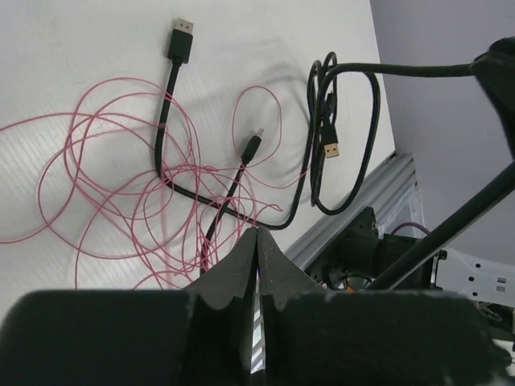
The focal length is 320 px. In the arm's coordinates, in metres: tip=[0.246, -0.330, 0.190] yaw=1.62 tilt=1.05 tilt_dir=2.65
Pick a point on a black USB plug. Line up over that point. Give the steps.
Black USB plug: pixel (181, 39)
Spot straight below the gripper: (123, 210)
Offset right in the image: about 0.050 m
Offset up in the image: about 0.161 m
Image right, in the arm's axes = (cos(yaw), sin(yaw)) = (cos(1.62), sin(1.62)) = (-0.049, 0.999)
Image up, in the arm's axes = (-sin(yaw), cos(yaw)) = (-0.999, -0.049)
Move = offset right * image right + offset up * image up = 0.050 * (-0.049, 0.999) + 0.161 * (-0.999, -0.049) = (-0.163, 0.042) m
New position = tip + move = (0.246, -0.330) + (-0.163, 0.042) = (0.083, -0.288) m
Distance to move = sqrt((-0.163)^2 + 0.042^2) = 0.168 m
Already lined up (within 0.02 m)? 0.168 >= 0.02, so no
